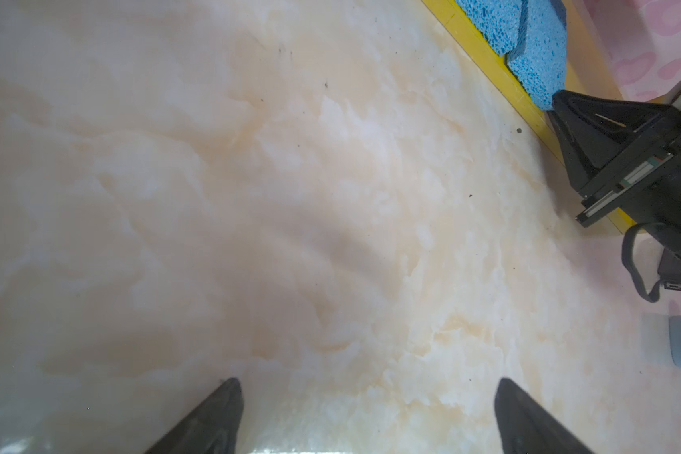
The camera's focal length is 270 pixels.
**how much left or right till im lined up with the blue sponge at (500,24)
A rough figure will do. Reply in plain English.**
The lateral shift required before the jaws line up with the blue sponge at (500,24) is 10 centimeters to the right.

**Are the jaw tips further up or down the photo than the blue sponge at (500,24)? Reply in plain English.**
In the photo, the jaw tips appear further down.

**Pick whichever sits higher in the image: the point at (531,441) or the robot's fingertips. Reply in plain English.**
In the image, the robot's fingertips appear higher than the point at (531,441).

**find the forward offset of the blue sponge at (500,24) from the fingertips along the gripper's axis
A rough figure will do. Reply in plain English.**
The approach depth from the fingertips to the blue sponge at (500,24) is about 18 centimeters.

